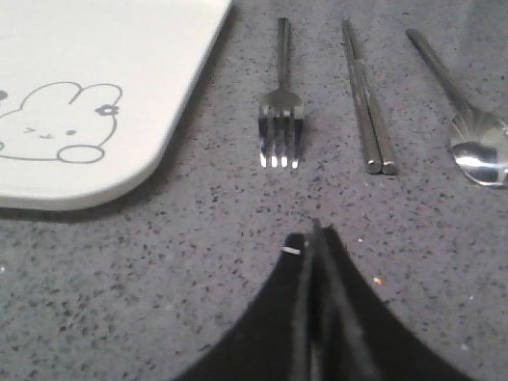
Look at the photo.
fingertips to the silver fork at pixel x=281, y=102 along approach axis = 5.3 inches
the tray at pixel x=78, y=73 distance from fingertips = 8.7 inches
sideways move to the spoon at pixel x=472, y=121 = right 3.5 inches
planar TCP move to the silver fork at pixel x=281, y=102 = left 0.6 inches and up 0.1 inches
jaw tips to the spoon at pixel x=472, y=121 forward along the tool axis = 6.1 inches
